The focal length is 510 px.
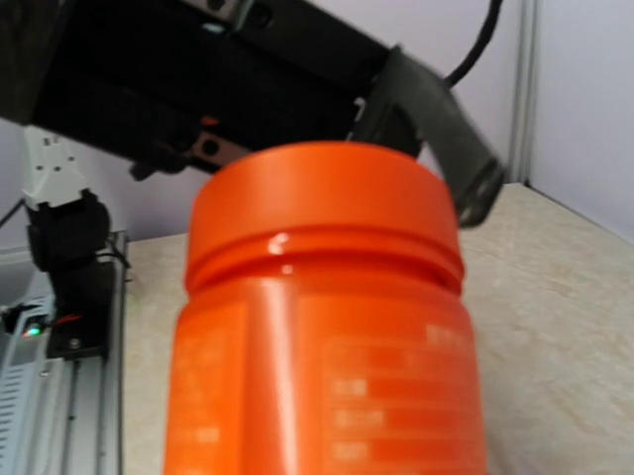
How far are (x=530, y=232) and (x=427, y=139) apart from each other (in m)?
0.662

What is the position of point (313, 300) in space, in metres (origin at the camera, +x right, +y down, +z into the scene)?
(0.000, 0.008, 0.062)

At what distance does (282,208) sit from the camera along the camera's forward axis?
0.070 metres

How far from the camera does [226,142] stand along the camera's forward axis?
0.159 m

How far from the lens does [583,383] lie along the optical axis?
0.433m

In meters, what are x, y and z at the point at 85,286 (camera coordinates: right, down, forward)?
(-0.258, 0.055, 0.546)

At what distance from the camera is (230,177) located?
7.8 cm

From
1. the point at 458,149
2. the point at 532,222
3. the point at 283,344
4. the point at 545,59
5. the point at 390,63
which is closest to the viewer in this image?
the point at 283,344

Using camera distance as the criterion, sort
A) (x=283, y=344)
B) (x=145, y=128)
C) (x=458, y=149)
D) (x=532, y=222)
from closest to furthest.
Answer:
(x=283, y=344), (x=458, y=149), (x=145, y=128), (x=532, y=222)

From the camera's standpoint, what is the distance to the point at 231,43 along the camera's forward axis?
0.146m

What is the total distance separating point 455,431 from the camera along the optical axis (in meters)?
0.063

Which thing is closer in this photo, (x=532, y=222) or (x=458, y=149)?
(x=458, y=149)

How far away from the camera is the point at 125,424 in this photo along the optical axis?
1.358 feet

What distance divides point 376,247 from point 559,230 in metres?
0.758

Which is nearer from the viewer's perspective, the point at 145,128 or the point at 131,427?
the point at 145,128

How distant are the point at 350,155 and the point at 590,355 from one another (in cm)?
49.9

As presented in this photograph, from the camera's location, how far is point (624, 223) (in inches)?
28.67

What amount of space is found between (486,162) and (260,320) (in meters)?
0.072

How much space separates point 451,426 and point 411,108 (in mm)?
104

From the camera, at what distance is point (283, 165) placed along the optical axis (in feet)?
0.241

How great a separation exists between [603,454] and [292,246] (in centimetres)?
41.5

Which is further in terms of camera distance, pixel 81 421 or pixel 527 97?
pixel 527 97

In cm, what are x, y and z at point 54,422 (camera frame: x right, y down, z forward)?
(-23.1, 16.6, 41.0)
